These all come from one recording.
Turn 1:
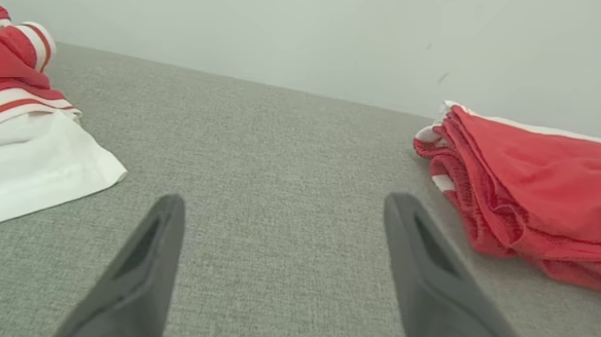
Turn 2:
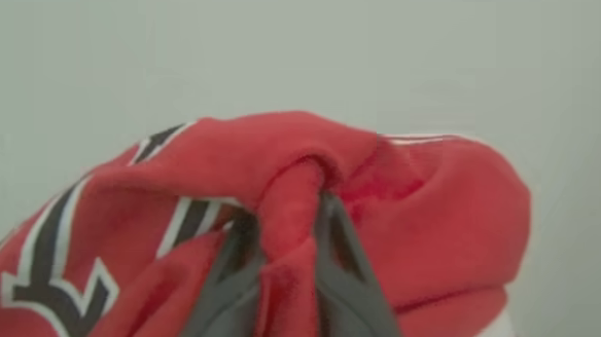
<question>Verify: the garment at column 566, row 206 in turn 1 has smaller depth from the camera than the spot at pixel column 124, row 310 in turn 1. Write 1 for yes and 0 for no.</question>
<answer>0</answer>
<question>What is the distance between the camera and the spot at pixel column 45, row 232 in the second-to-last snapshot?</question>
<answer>227mm</answer>
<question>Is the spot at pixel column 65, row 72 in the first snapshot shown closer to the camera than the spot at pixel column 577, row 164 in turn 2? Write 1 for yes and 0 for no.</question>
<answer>1</answer>
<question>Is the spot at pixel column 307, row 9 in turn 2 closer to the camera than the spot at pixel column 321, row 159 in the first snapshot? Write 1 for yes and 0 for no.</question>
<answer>0</answer>
